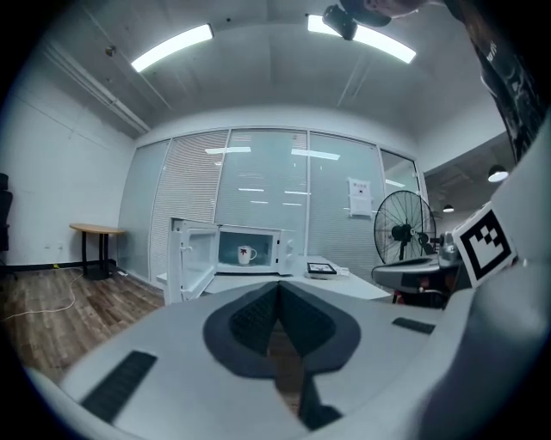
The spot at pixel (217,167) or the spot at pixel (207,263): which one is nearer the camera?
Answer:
the spot at pixel (207,263)
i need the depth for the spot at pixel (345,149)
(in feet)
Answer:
about 5.0 ft
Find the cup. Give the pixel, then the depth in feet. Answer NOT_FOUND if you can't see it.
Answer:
(246,253), 2.2 ft
